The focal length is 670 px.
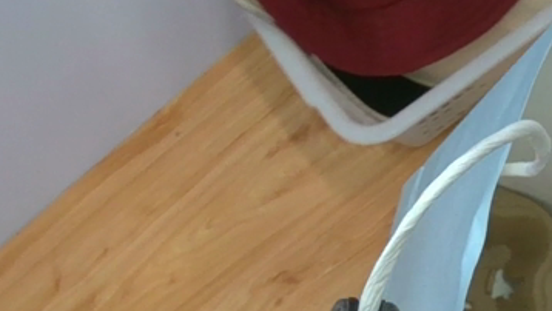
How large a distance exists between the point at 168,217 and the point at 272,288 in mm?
135

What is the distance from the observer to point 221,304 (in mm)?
571

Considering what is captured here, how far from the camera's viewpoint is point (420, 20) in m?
0.437

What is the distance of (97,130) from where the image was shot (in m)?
0.679

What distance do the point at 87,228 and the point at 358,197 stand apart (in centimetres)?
28.3

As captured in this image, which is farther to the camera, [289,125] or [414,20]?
[289,125]

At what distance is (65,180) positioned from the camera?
704 mm

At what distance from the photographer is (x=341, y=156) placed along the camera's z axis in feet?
1.892

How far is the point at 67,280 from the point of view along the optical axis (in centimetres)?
66.3

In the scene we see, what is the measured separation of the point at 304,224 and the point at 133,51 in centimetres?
22.4

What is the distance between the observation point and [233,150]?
2.077ft

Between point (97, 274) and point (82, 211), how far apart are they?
0.073m

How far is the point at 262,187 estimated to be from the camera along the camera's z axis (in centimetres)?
60.2

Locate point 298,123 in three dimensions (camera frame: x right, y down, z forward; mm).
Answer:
(22, -27, 611)

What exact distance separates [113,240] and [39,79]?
15.9cm

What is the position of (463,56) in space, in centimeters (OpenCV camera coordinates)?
(12.8, -6.8, 45.1)

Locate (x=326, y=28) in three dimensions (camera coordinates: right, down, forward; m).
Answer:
(0.038, -0.091, 0.495)

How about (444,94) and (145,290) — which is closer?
(444,94)

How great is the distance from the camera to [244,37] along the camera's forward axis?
0.683 meters

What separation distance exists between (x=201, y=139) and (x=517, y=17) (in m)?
0.327
